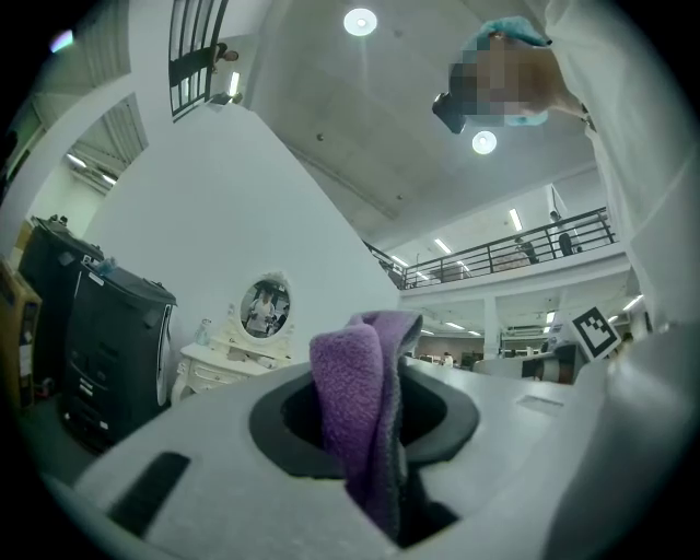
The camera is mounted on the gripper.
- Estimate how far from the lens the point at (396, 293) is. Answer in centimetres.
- 266.6 centimetres.
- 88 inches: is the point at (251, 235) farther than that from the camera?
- Nope.
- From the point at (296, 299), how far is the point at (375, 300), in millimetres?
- 1140 millimetres.
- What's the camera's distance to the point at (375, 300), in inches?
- 92.7 inches.
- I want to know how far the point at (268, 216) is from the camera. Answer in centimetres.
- 164.3 centimetres.
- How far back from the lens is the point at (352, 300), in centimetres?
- 211.3 centimetres.
